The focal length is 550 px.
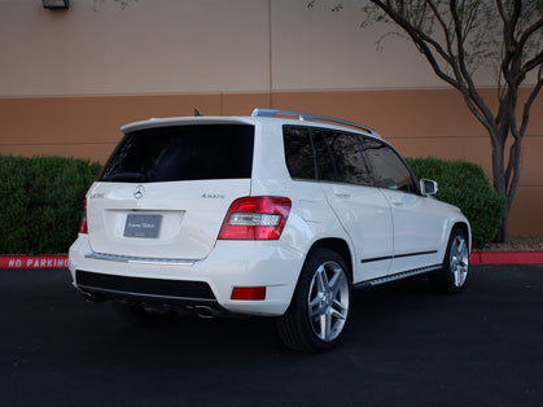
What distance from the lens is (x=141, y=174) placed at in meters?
3.97

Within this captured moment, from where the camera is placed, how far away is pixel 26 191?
8965mm

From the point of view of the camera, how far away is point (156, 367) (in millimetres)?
3827

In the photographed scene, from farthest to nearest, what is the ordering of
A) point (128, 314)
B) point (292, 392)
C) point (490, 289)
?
point (490, 289) → point (128, 314) → point (292, 392)

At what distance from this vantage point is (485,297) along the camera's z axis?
5997mm

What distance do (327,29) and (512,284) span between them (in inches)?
285

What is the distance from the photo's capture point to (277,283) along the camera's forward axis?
3.59 metres

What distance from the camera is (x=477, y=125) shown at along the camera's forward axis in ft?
38.0

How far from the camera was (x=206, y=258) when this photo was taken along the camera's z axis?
11.7 ft

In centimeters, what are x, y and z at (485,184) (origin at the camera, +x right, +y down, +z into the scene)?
(364, -32, 921)

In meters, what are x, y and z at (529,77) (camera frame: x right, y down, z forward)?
(5.50, -2.69, 11.56)

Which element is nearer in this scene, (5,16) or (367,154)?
(367,154)

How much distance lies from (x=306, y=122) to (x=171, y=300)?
5.68 feet

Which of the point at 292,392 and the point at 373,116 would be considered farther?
the point at 373,116

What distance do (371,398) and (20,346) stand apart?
2825 mm

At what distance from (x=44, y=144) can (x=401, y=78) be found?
7833 millimetres

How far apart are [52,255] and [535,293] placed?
698 centimetres

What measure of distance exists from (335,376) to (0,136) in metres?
11.0

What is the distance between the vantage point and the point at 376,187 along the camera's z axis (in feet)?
16.1

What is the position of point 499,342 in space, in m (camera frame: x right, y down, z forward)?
(1.82, 1.11, 4.27)

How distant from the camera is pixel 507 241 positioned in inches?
383

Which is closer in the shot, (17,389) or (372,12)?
(17,389)

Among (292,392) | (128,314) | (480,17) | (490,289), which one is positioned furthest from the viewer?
(480,17)
